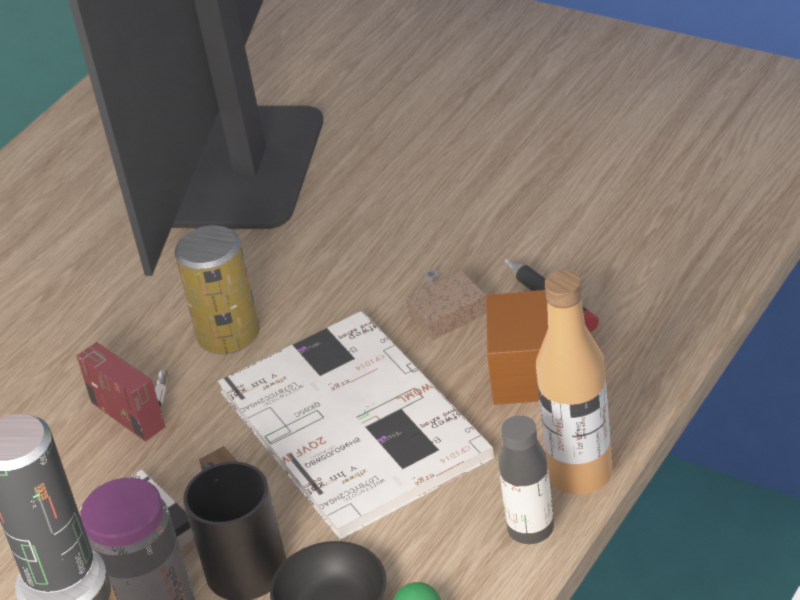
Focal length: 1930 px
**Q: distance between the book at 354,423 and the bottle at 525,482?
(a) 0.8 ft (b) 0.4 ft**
(a)

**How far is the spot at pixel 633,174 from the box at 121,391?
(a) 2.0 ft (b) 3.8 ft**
(a)

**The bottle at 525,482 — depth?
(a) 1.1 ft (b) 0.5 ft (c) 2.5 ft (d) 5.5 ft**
(d)

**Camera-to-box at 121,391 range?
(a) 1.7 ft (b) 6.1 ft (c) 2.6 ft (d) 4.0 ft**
(b)

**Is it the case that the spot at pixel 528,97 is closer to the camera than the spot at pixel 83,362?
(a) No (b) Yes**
(a)

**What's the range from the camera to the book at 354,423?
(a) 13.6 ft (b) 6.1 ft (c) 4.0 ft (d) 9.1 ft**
(b)

